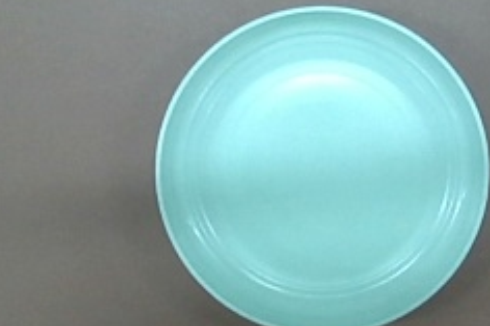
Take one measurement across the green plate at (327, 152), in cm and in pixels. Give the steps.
Actual span: about 19.8 cm
Opposite edges: (156, 171), (488, 171)
Span in pixels = 488 - 156 = 332 px
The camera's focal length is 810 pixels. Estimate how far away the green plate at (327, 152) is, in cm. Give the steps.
Distance from the camera = focal length * actual span / span in pixels = 810 * 19.8 / 332 = 48.3 cm
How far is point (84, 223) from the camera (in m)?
0.510
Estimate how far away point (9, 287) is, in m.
0.519
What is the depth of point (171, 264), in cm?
51.5
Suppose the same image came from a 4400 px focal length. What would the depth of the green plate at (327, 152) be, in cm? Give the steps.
Distance from the camera = focal length * actual span / span in pixels = 4400 * 19.8 / 332 = 262.4 cm
